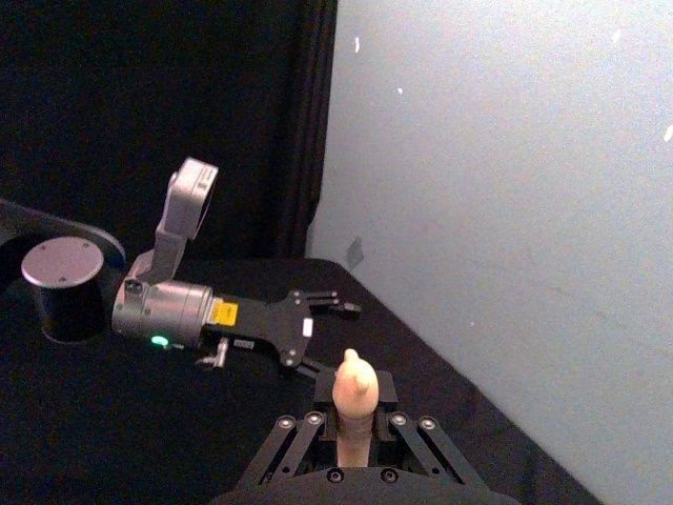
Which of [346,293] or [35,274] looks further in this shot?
[346,293]

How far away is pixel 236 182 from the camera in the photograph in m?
0.950

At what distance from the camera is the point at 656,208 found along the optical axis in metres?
0.378

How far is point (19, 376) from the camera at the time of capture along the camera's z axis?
44.1 cm

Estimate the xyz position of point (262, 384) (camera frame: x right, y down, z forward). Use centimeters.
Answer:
(-8.7, 16.0, 50.1)

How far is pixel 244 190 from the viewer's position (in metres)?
0.966

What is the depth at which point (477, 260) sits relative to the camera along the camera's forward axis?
571 mm

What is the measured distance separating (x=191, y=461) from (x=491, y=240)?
1.426ft

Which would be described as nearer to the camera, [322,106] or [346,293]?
[346,293]

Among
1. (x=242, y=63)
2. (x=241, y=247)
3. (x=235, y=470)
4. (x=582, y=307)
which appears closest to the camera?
(x=235, y=470)

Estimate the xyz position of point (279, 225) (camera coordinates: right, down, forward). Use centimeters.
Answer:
(-13.3, -6.6, 100.6)

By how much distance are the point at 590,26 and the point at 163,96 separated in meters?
0.731

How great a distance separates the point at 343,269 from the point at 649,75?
0.610 meters

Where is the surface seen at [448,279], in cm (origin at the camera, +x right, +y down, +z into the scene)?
(17.2, 4.0, 62.4)

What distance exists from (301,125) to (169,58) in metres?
0.294

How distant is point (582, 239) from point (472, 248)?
0.512 feet

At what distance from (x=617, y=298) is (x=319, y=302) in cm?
30.0

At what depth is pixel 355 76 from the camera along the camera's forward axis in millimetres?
834

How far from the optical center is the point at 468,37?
570 mm

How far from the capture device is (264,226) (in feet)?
3.349

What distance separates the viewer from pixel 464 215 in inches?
23.30

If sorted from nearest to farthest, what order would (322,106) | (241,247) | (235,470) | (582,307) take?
(235,470), (582,307), (322,106), (241,247)
